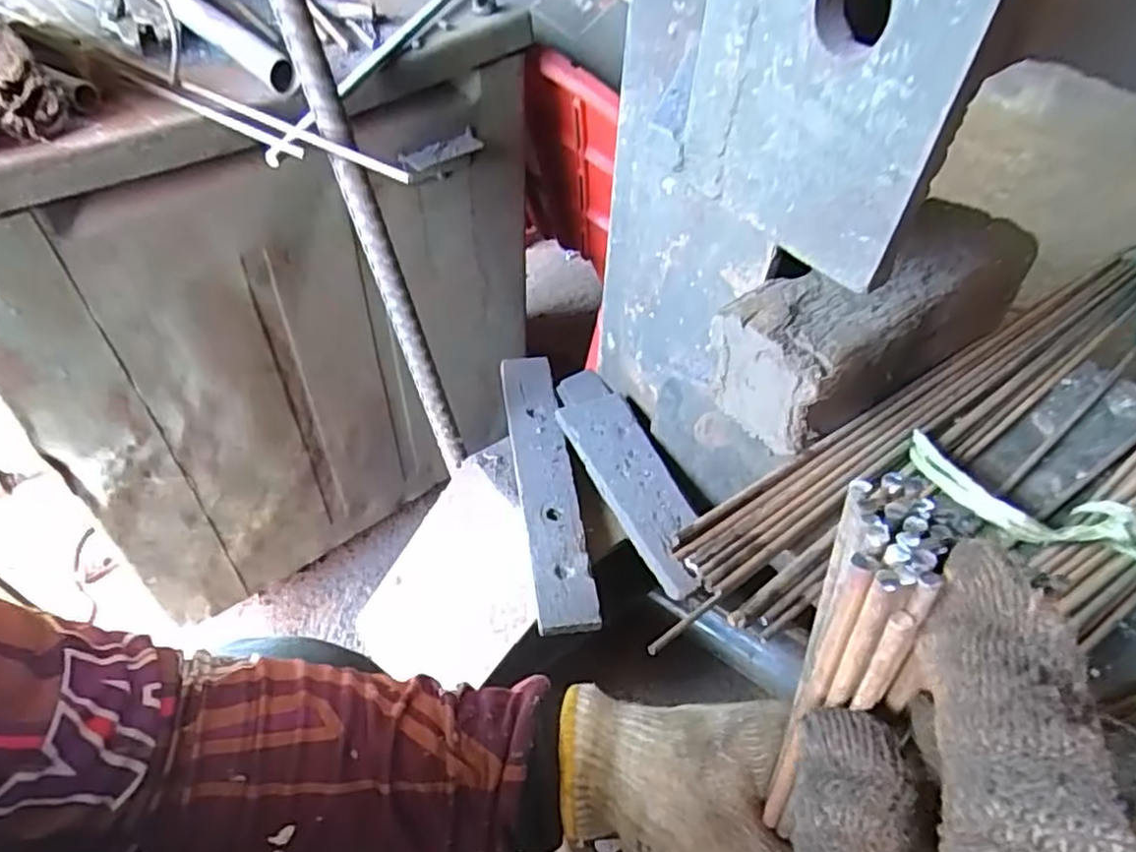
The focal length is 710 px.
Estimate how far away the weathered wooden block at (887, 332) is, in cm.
48.2
